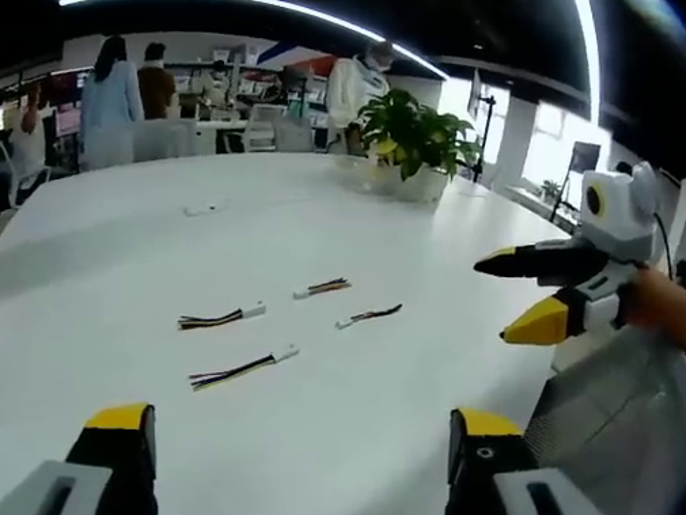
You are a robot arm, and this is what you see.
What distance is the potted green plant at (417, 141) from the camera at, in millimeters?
735 mm

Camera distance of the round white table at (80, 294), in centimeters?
23.3 cm

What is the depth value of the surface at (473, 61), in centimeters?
426.2 cm

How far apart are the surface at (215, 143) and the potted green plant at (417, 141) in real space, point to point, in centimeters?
253.9 cm

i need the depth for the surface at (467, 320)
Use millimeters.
360 mm

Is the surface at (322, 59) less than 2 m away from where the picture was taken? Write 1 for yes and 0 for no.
0

